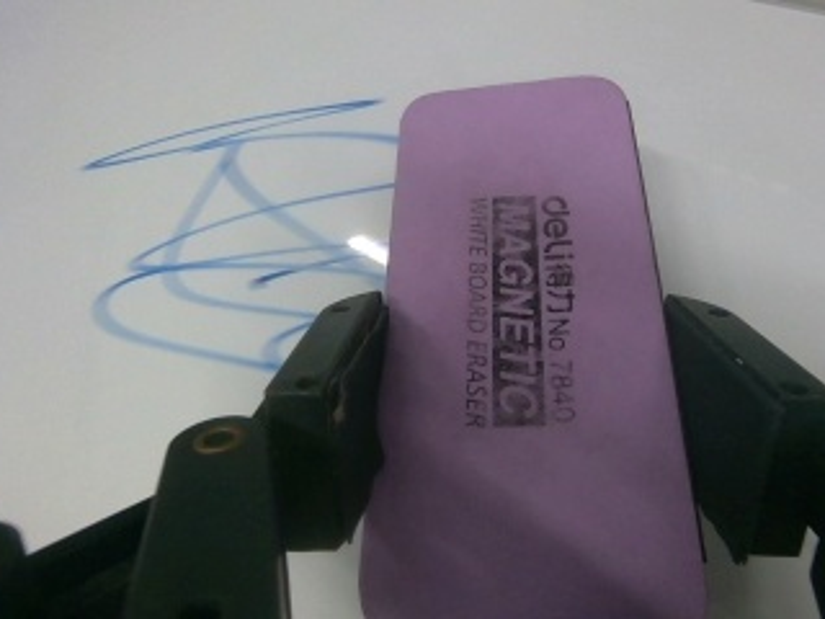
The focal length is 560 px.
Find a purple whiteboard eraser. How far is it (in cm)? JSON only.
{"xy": [529, 522], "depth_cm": 7.6}
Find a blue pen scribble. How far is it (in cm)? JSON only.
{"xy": [308, 254], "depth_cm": 14.7}
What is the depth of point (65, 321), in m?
0.148
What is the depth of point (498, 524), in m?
0.076
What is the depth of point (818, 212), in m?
0.132
